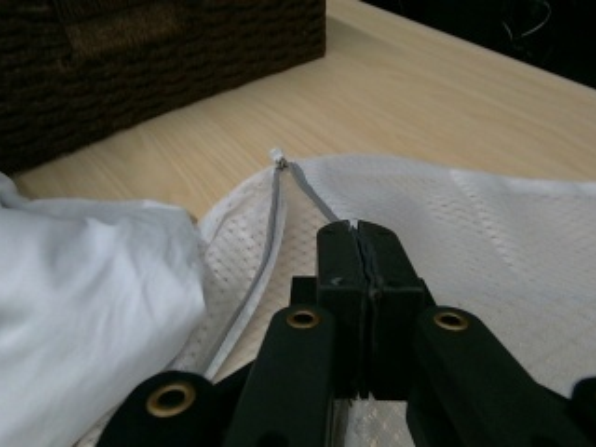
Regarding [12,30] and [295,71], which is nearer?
[12,30]

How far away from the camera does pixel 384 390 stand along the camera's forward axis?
0.078 metres

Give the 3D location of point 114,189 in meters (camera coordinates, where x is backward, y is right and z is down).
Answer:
(-0.305, -0.136, -0.026)

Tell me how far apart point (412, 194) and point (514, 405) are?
9.33 inches

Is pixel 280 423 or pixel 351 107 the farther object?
pixel 351 107

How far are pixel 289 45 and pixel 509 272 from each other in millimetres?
293

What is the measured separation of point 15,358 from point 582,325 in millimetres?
267

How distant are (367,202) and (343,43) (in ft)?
0.834

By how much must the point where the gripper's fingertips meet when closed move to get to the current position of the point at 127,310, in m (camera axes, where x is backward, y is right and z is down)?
(-0.067, -0.087, 0.031)

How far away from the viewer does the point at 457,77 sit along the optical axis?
38.3cm

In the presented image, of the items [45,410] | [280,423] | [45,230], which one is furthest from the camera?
[45,230]

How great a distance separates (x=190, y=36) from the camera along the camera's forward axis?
0.338 meters

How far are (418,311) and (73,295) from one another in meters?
0.156

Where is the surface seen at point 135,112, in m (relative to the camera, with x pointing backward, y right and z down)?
(-0.351, -0.139, -0.095)

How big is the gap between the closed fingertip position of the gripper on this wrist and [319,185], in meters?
0.173

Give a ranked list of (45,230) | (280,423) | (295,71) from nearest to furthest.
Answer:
(280,423) → (45,230) → (295,71)

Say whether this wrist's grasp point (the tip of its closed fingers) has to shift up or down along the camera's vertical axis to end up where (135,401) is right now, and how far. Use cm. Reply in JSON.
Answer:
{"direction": "down", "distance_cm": 1.8}

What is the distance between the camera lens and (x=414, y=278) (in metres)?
0.078

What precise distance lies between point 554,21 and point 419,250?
145.8 centimetres

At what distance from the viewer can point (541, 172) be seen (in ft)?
0.947

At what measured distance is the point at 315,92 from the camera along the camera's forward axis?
380 mm

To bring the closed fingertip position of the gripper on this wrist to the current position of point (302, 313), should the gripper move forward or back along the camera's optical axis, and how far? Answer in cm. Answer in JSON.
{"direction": "back", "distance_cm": 4.0}

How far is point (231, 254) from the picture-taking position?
9.27 inches

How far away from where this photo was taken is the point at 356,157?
1.006 feet

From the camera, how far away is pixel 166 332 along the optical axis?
0.181 meters

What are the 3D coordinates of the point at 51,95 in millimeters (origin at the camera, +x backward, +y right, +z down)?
(-306, -183, -95)

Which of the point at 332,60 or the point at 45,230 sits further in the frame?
the point at 332,60
